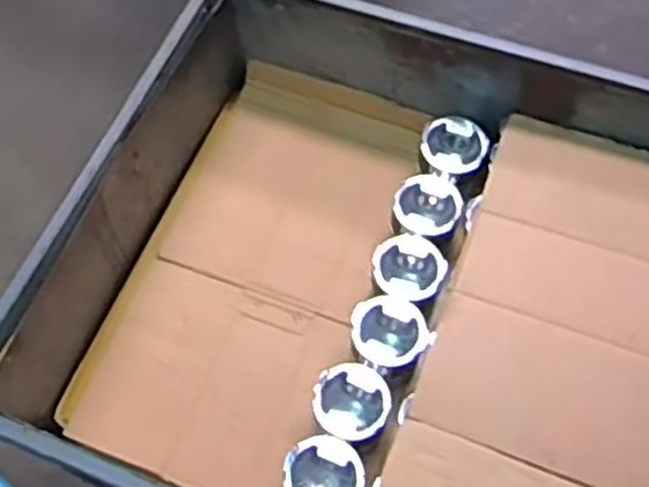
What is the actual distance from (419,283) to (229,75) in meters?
0.510

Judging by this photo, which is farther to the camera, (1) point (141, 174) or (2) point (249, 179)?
(2) point (249, 179)

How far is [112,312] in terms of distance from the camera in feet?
3.892

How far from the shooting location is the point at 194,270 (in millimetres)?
1215

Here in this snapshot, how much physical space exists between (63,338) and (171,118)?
36.8 cm

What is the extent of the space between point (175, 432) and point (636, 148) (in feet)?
2.569

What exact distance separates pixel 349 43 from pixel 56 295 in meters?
0.582

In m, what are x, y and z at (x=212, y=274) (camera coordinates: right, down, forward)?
(-0.174, 0.048, 1.223)

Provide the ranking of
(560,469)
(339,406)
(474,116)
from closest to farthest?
(560,469), (339,406), (474,116)

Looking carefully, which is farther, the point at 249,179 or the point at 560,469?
the point at 249,179

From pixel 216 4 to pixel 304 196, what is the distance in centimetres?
33.0

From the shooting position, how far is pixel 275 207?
1.280 metres

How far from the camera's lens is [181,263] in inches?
48.45

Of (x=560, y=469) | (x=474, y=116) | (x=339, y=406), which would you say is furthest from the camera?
(x=474, y=116)

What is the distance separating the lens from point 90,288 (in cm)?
113.2

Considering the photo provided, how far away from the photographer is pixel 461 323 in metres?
1.036

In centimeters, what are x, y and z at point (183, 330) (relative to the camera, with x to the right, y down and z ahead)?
(-20.9, 12.9, 117.3)

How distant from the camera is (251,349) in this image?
1.175 m

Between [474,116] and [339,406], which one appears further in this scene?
[474,116]

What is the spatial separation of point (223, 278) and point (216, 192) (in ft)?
0.476

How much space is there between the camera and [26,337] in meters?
0.990

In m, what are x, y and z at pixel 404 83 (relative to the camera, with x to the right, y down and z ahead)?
(0.128, -0.256, 1.277)

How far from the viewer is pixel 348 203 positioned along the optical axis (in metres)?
1.292
